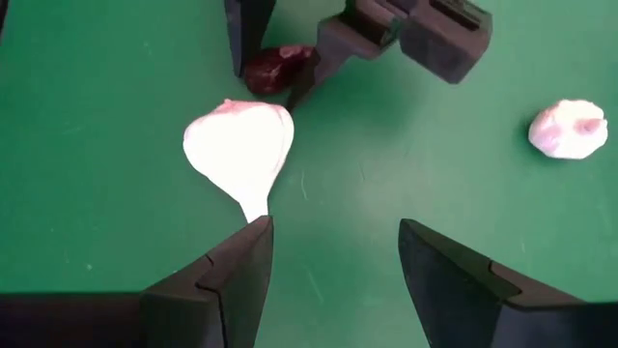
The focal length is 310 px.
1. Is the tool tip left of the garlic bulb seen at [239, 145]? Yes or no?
No.
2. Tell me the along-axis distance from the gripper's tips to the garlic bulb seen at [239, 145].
Looks like 5.9 centimetres.
